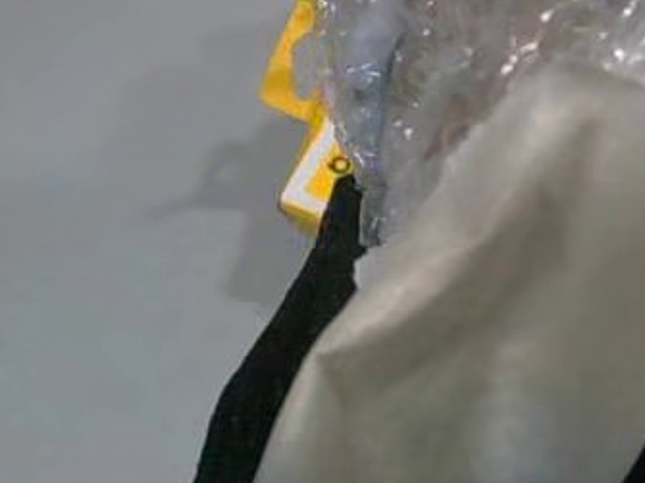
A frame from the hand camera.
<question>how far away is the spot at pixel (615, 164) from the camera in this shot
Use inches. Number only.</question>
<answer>2.4</answer>
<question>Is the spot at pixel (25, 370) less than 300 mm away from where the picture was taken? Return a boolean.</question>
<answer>true</answer>
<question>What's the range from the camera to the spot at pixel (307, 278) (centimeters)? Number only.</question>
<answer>8.1</answer>
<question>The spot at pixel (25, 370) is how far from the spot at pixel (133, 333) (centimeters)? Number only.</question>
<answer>2.6</answer>
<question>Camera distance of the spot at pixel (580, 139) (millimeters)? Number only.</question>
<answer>61</answer>
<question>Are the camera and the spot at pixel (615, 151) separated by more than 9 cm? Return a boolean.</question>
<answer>false</answer>
